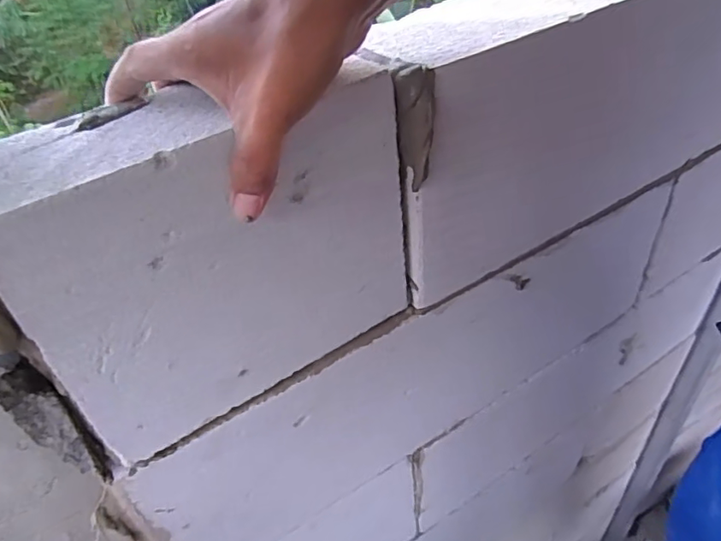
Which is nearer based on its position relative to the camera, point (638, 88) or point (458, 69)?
point (458, 69)

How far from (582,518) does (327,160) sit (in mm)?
1146

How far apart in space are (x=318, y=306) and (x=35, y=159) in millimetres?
200

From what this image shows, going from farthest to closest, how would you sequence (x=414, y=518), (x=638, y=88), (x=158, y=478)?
(x=414, y=518), (x=638, y=88), (x=158, y=478)

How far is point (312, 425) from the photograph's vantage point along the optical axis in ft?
1.480

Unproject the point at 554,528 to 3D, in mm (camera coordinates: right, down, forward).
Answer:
(388, 516, 1104)

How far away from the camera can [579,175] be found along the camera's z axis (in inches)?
19.62

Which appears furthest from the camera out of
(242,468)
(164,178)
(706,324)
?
(706,324)

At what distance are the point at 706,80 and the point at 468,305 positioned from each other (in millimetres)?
321

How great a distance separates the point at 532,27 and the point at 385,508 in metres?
0.507

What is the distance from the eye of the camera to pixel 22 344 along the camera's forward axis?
0.927 ft

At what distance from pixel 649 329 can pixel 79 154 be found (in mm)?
768

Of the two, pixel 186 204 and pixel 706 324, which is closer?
pixel 186 204

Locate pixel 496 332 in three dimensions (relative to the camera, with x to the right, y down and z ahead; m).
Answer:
(0.134, 0.061, 0.543)

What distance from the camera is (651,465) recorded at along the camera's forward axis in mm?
1223

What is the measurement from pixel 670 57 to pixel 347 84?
32.7 cm

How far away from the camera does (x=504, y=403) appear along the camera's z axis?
2.081 ft

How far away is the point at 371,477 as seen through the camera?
56.0 cm

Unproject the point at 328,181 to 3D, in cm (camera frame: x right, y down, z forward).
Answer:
(-2.0, -5.5, 34.2)

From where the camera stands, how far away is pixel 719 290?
34.90 inches

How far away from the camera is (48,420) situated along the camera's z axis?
12.86 inches

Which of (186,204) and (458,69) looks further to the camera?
(458,69)

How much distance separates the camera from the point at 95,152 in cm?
28.2
